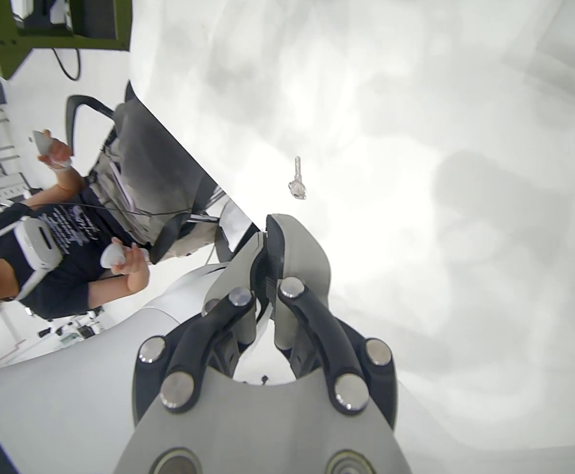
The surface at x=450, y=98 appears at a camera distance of 8.5 inches.
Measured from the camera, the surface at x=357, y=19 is 8.8 inches away.
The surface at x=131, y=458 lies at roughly 1.8 inches from the camera.
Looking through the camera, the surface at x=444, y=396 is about 14.7 inches away.
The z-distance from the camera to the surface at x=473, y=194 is 9.5 inches.
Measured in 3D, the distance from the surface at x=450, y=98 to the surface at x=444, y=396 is 17.2 inches.
